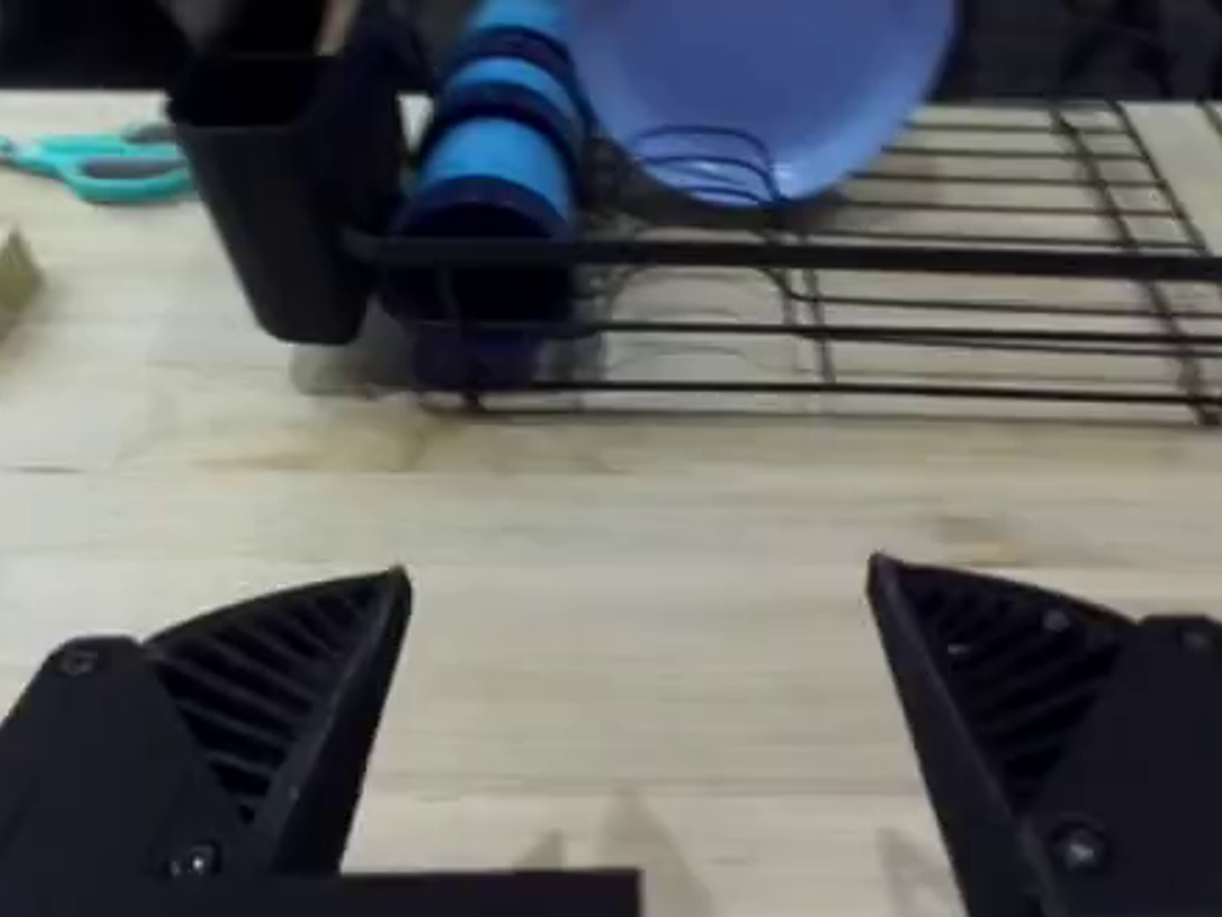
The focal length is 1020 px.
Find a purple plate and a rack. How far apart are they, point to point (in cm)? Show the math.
Purple plate: pixel (753, 93), depth ≈ 49.9 cm
Rack: pixel (1013, 269), depth ≈ 35.7 cm
Offset in the image plane ≈ 13.7 cm
Depth offset = 49.9 − 35.7 = 14.2 cm
Straight-line distance = √(offset in the image plane² + depth offset²) = √(13.7² + 14.2²) = 19.7 cm
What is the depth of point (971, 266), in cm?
35.8
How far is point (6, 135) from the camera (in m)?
0.592
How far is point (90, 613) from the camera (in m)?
0.367
